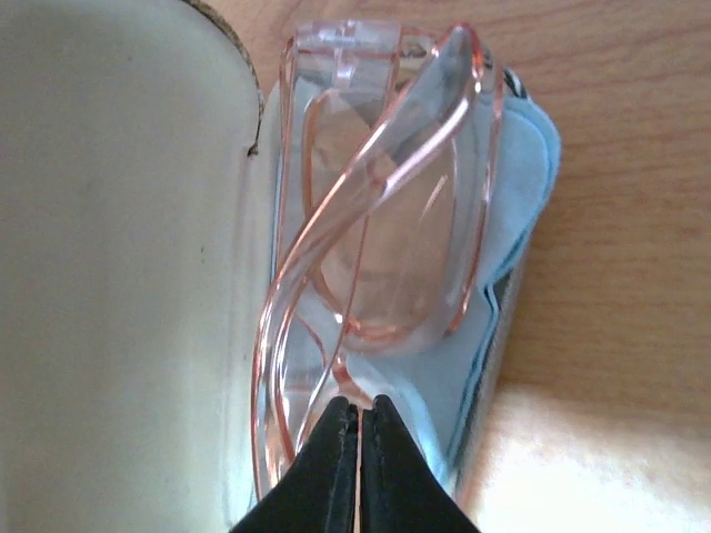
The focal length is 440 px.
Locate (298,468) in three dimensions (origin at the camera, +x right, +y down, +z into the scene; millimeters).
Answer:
(-8, 29, 62)

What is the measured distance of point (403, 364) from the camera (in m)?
0.102

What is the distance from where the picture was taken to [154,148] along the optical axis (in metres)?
0.091

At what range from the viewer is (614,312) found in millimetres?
83

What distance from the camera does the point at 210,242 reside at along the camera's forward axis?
11.1 cm

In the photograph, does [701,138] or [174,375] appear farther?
[174,375]

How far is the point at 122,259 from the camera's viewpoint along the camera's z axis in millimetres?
91

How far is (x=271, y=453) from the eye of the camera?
0.122 meters

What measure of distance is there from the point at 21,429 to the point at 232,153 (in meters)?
0.071

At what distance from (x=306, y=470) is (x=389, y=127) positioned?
6.9 cm

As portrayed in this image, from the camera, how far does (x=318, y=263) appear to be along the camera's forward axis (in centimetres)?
10.9

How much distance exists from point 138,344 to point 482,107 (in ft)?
0.292

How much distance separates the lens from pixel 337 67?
0.098 metres

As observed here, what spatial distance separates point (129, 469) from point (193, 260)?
0.164ft

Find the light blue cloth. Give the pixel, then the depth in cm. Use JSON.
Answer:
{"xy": [517, 189], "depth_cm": 8.4}

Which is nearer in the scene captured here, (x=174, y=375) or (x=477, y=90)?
(x=477, y=90)

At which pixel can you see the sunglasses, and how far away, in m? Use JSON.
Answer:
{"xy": [383, 212], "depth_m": 0.100}

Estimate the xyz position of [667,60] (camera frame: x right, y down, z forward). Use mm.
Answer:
(53, -34, 73)
